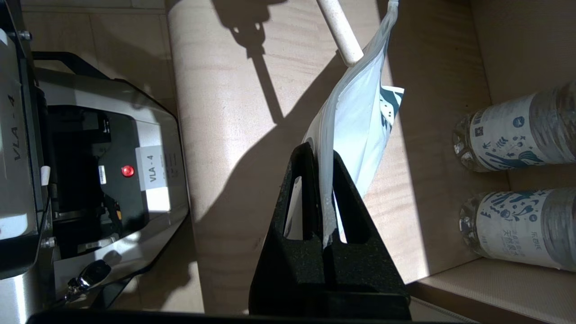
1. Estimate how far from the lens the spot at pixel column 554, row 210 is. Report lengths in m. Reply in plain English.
In camera coordinates, the spot at pixel column 554, row 210 has a depth of 0.233 m.
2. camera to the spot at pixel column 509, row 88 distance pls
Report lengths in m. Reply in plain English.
Measured from the camera, the spot at pixel column 509, row 88 is 0.339 m away.
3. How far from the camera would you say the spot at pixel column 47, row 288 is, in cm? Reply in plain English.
The z-distance from the camera to the spot at pixel column 47, row 288 is 27.4 cm.
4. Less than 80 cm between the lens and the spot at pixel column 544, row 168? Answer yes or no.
Yes
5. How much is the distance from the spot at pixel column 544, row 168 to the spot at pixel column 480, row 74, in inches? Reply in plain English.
The 3D distance between the spot at pixel column 544, row 168 and the spot at pixel column 480, row 74 comes to 5.2 in.
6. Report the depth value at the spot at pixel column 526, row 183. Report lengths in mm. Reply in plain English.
Seen from the camera, the spot at pixel column 526, row 183 lies at a depth of 332 mm.
